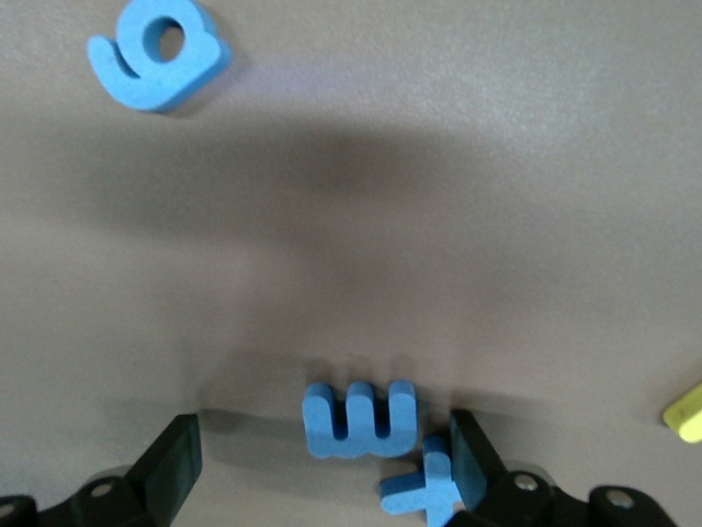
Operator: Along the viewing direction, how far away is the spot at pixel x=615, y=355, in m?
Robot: 0.13
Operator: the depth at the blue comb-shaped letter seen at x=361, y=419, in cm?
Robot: 13
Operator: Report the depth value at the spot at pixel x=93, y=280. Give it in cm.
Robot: 13
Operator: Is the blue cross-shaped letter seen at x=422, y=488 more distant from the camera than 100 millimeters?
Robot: yes
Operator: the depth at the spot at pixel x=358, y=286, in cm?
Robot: 13
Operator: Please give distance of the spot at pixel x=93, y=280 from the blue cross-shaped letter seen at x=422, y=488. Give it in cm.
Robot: 13
